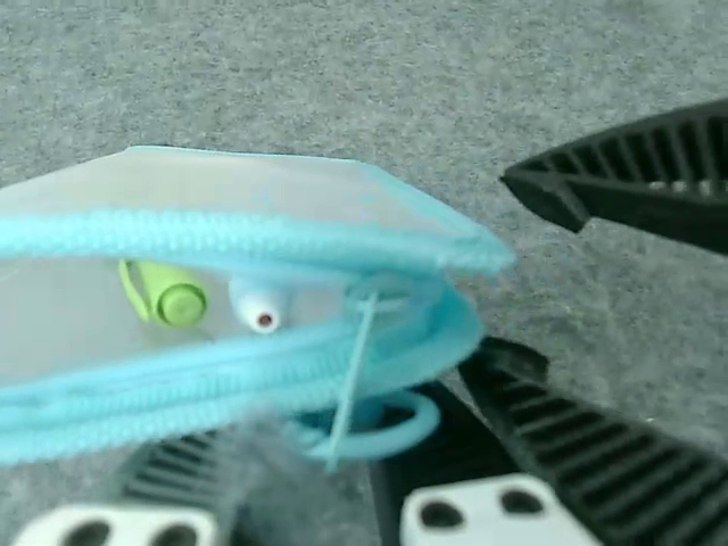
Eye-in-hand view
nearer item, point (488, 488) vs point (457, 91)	point (488, 488)
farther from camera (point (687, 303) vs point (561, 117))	point (561, 117)
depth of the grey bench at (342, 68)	29.0 cm
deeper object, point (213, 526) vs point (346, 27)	point (346, 27)
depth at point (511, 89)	28.2 cm
